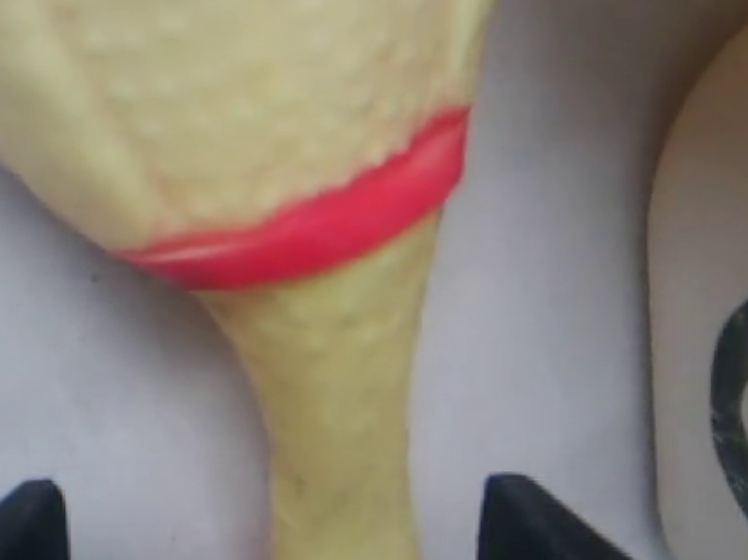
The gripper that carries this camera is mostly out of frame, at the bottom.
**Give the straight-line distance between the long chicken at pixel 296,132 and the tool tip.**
Distance is 2.3 in.

